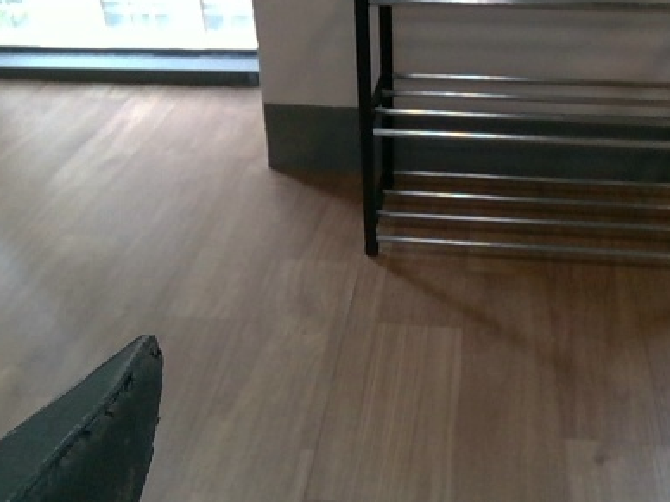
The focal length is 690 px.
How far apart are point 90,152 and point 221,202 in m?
0.327

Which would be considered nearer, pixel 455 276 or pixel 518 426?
pixel 518 426

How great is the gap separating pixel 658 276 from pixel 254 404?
53.1 centimetres

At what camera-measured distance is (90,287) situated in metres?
0.942

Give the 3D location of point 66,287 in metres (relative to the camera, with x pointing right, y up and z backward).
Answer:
(-0.355, -0.047, -0.947)

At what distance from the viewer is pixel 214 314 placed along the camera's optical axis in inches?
34.29

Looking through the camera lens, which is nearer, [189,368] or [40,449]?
[40,449]

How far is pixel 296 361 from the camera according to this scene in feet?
2.630

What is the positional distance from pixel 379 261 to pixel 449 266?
0.314 feet

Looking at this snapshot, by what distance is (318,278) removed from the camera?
917 mm

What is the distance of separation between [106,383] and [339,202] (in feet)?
3.225

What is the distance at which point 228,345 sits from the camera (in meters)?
0.828

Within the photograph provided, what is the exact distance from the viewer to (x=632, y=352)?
769 mm

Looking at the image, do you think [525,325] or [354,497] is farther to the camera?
[525,325]

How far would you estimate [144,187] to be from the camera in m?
1.150

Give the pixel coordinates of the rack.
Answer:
[563,111]

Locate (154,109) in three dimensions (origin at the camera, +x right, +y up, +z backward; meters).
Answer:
(-0.360, 0.285, -1.393)

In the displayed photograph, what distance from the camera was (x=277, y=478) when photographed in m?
0.687
